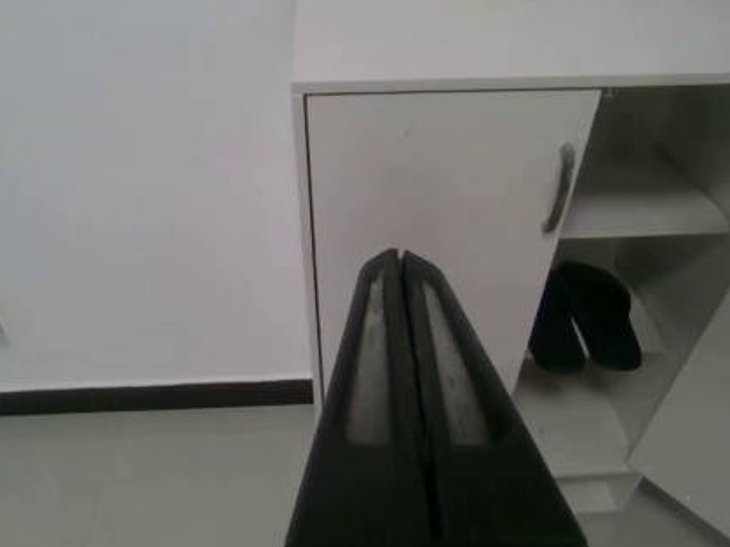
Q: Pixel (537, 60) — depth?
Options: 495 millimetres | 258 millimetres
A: 495 millimetres
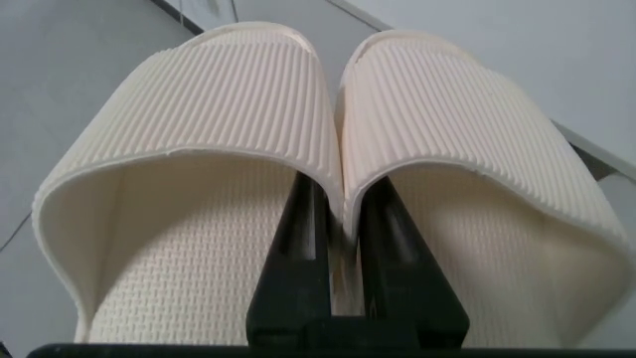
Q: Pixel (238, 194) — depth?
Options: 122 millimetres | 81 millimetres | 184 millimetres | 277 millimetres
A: 184 millimetres
